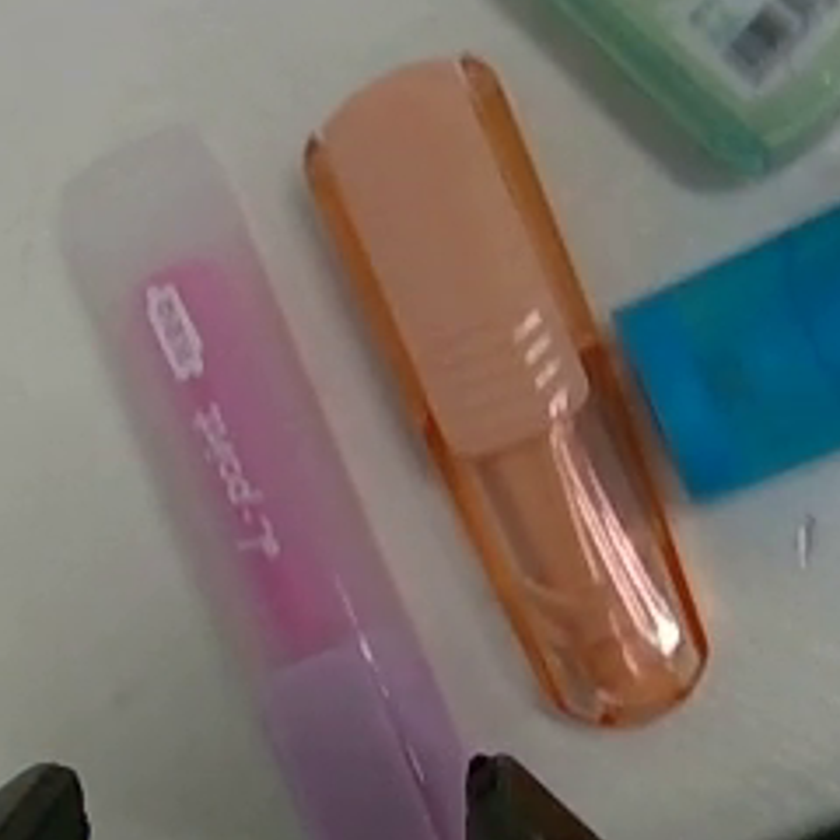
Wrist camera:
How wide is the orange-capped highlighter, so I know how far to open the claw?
I'd estimate 0.024 m.

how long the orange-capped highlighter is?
Looks like 0.085 m.

